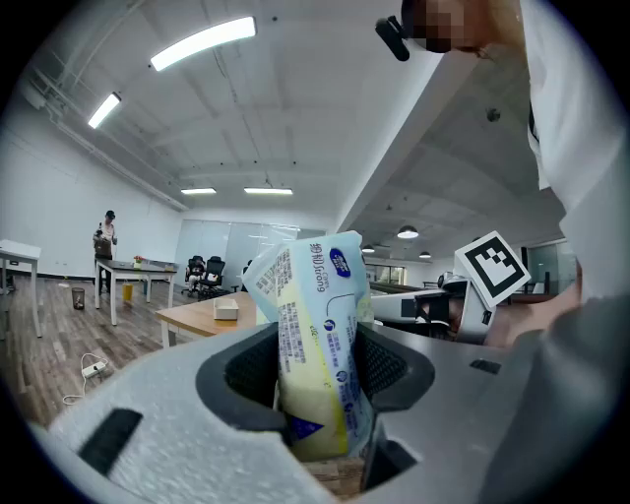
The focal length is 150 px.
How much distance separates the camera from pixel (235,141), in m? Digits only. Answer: 2.777
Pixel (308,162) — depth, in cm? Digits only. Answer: 353.9
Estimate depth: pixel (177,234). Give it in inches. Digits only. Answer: 169.1
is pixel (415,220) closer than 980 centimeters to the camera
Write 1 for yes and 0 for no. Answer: 1
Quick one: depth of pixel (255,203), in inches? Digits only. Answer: 183.8
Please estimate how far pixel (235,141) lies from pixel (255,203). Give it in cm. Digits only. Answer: 213.2
